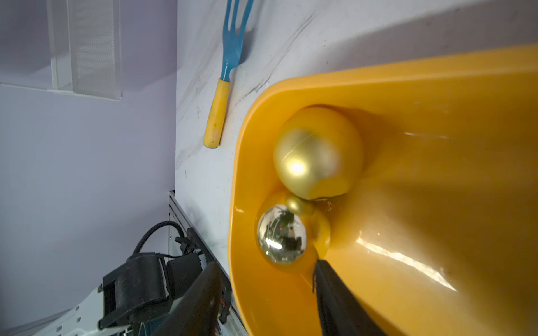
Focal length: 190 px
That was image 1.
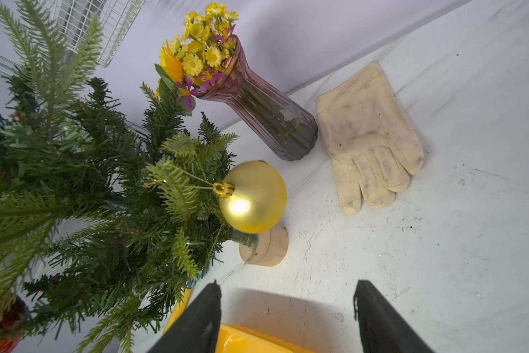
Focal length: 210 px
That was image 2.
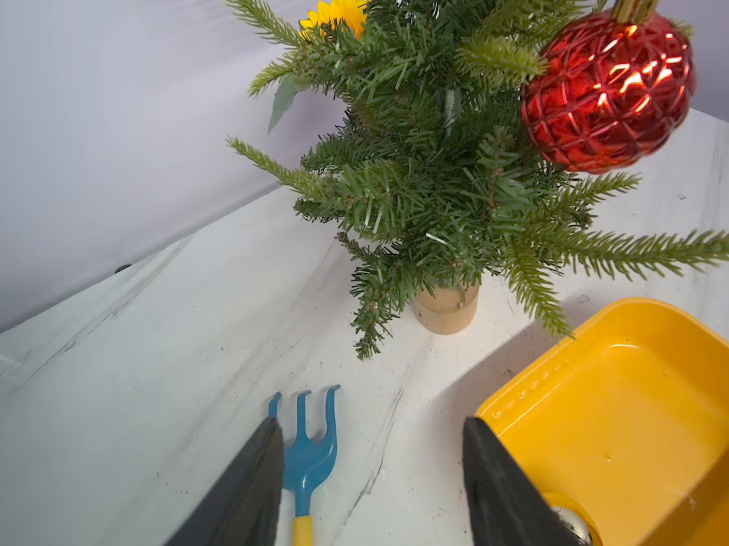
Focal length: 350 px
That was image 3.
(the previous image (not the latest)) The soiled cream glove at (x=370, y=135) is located 30.2cm from the end effector's fingertips.
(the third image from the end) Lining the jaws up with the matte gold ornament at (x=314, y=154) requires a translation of 2.8cm right and 4.3cm up.
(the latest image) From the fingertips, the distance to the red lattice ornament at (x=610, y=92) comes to 13.1cm.
